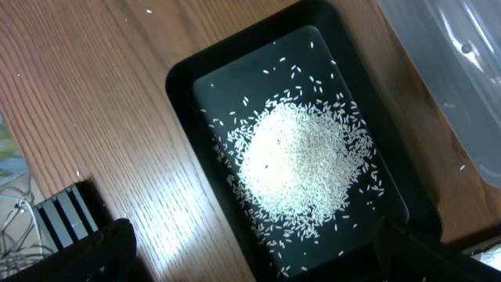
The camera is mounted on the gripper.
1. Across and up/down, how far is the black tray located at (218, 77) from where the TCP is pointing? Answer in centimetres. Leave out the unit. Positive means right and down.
[-3.9, -1.1]
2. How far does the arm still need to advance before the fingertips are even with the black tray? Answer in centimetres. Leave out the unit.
22.0
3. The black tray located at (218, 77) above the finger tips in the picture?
yes
